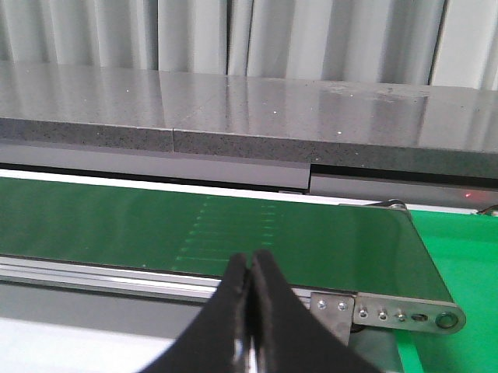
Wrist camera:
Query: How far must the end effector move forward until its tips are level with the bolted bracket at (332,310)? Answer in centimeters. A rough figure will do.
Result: The bolted bracket at (332,310) is 15 centimeters ahead.
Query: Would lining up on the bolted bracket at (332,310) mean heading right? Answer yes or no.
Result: Yes.
